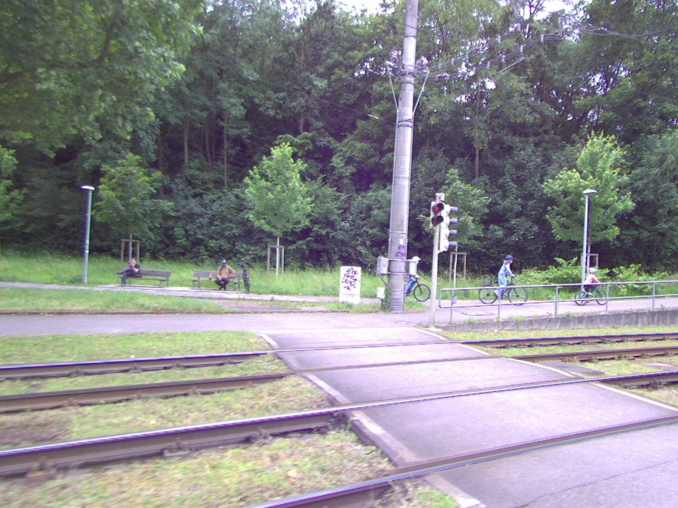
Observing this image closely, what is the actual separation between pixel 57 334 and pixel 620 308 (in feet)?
48.1

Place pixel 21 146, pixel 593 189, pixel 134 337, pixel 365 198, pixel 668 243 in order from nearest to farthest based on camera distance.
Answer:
pixel 134 337 < pixel 593 189 < pixel 668 243 < pixel 365 198 < pixel 21 146

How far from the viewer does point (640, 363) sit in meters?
8.08

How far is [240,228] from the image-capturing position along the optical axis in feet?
105

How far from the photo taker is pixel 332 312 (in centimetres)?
1234

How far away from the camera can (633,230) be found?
22.0m

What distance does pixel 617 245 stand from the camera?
75.6 feet

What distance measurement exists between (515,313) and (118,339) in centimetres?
970

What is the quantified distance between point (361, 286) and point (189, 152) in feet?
87.0

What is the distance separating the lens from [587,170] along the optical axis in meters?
20.5

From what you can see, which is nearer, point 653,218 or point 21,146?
point 653,218

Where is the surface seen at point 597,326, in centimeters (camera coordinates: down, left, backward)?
(197, -737, -1290)

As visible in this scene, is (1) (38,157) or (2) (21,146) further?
(1) (38,157)

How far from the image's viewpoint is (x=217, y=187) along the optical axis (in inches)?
1427

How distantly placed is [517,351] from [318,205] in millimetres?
22408

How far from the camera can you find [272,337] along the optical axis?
27.5ft

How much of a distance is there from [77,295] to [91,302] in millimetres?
981

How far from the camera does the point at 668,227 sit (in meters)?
21.2

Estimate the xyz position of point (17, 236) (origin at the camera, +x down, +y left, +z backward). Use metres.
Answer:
(-1.19, 22.19, -33.08)

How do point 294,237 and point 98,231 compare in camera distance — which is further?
point 98,231

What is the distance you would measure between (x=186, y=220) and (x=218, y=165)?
637 centimetres

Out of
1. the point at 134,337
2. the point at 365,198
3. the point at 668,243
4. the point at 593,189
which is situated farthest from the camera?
the point at 365,198

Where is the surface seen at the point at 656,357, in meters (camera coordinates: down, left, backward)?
(1.97, -6.29, -8.90)
